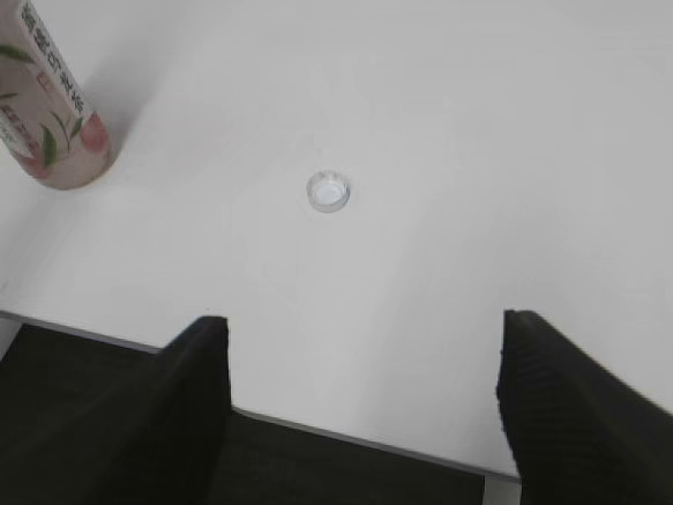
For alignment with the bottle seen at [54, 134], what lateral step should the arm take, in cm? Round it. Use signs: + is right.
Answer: -20
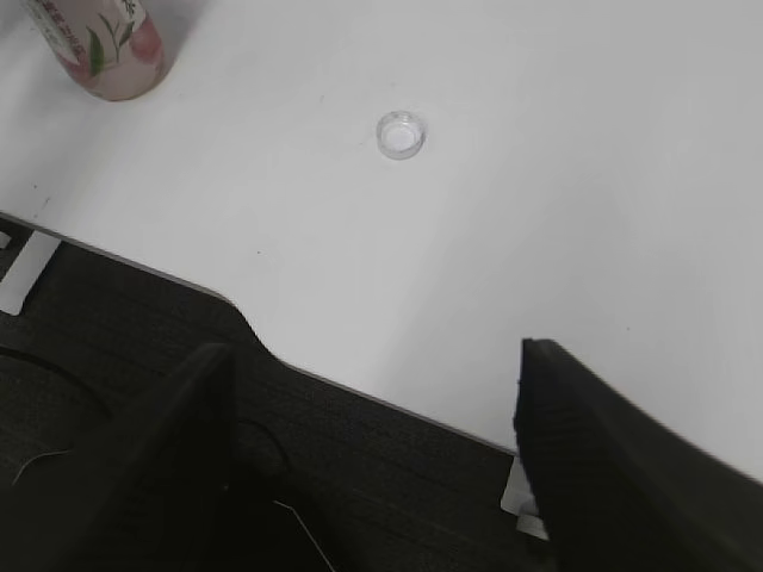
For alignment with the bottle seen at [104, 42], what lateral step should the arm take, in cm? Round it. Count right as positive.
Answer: -16
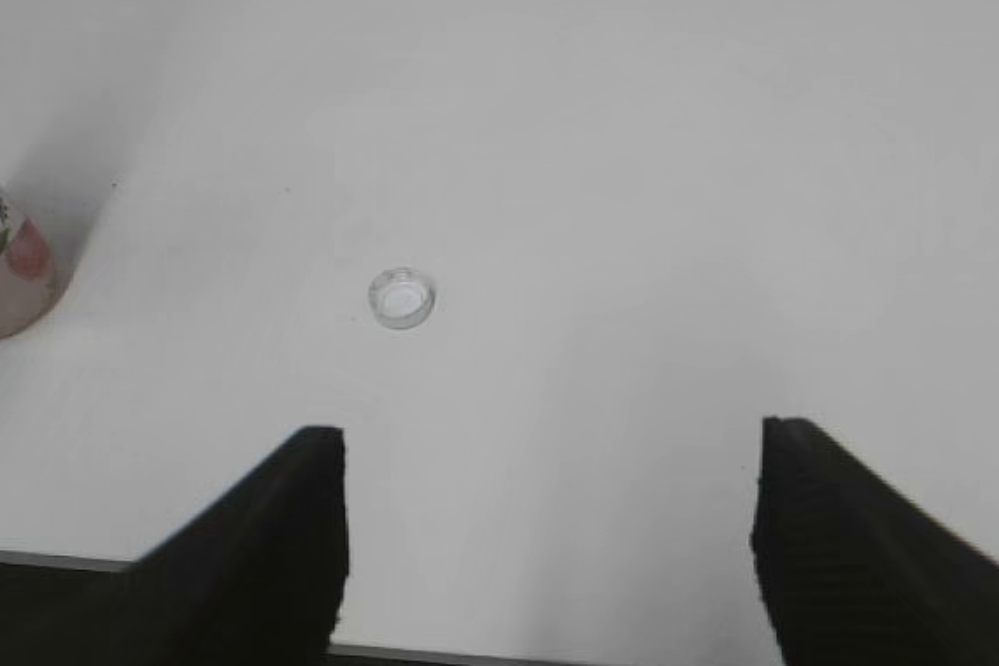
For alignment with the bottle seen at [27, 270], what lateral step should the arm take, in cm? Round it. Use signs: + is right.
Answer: -24
